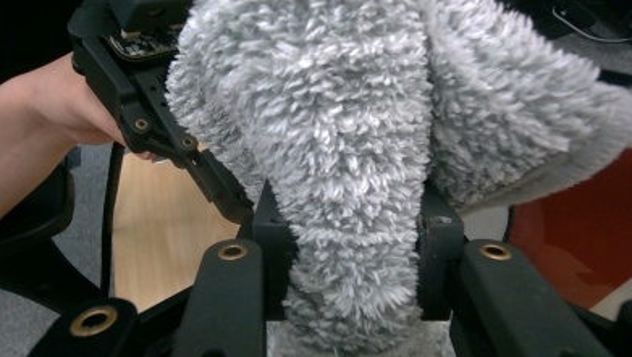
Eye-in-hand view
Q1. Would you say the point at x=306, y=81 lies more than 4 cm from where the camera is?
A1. Yes

